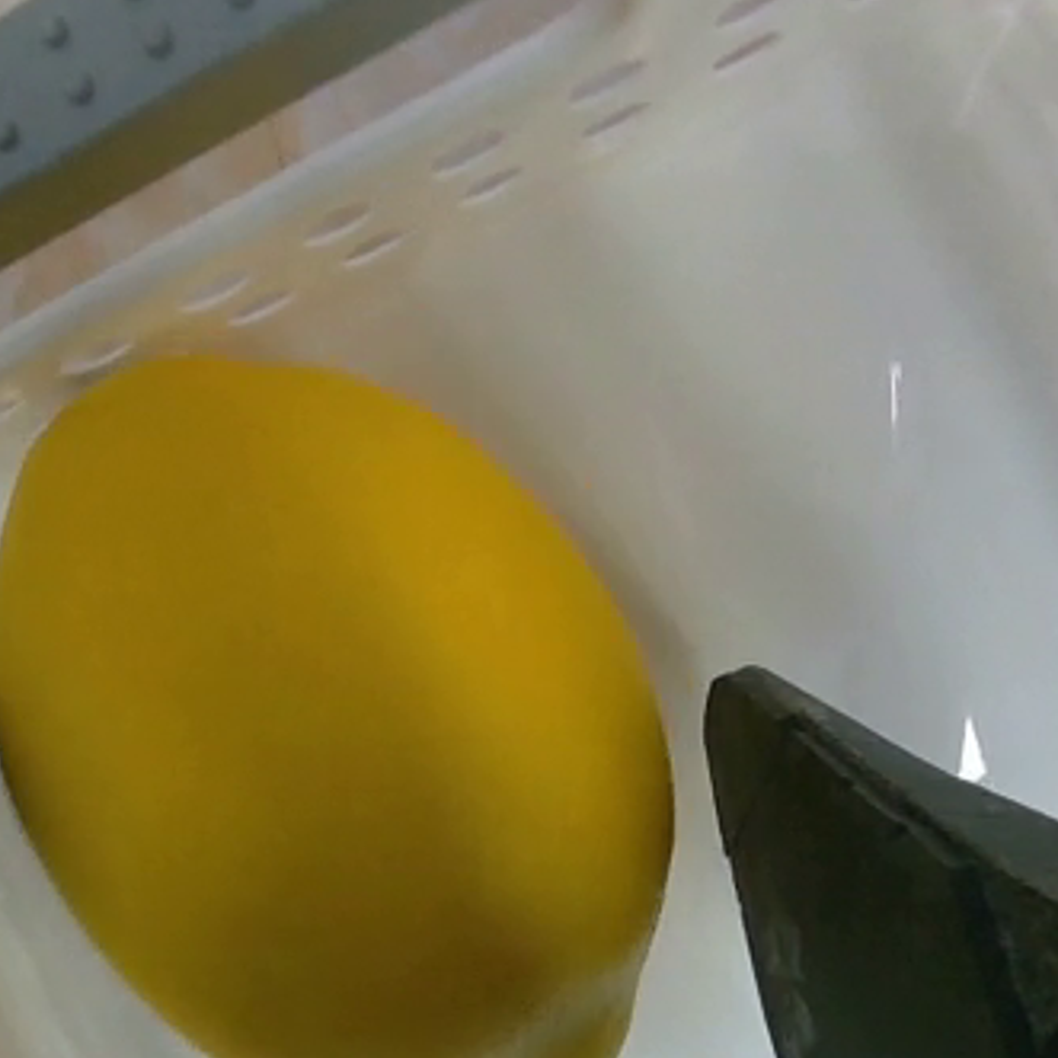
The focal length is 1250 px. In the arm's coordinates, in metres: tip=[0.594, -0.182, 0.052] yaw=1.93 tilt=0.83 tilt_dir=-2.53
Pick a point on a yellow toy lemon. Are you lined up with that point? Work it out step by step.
Yellow toy lemon: at (324, 717)
Where the gripper would land, going straight down: (353, 703)
Gap right in the picture ≈ 0.005 m (measured in the arm's xy plane; from this camera angle, the point appears left of the landing spot)
Gap up in the picture ≈ 0.004 m
Picture right, in the arm's axes = (cos(yaw), sin(yaw)) = (cos(1.93), sin(1.93)) = (-0.352, 0.936)
Picture up, in the arm's axes = (-sin(yaw), cos(yaw)) = (-0.936, -0.352)
Move = gap right × picture right + gap up × picture up = 0.005 × (-0.352, 0.936) + 0.004 × (-0.936, -0.352) = (-0.006, 0.003) m
Goal = tip + move = (0.594, -0.182) + (-0.006, 0.003) = (0.588, -0.179) m
Length of the move = √((-0.006)² + 0.003²) = 0.007 m
Lined up (within 0.02 m)? 0.007 < 0.02, so yes
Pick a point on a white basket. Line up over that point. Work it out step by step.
White basket: at (886, 266)
Where the gripper would land, going straight down: (353, 703)
Gap right in the picture ≈ 0.061 m
Gap up in the picture ≈ 0.051 m
Picture right, in the arm's axes = (cos(yaw), sin(yaw)) = (cos(1.93), sin(1.93)) = (-0.352, 0.936)
Picture up, in the arm's axes = (-sin(yaw), cos(yaw)) = (-0.936, -0.352)
Move = gap right × picture right + gap up × picture up = 0.061 × (-0.352, 0.936) + 0.051 × (-0.936, -0.352) = (-0.069, 0.039) m
Goal = tip + move = (0.594, -0.182) + (-0.069, 0.039) = (0.525, -0.143) m
Length of the move = √((-0.069)² + 0.039²) = 0.079 m
Lined up already (within 0.02 m)? 0.079 ≥ 0.02, so no
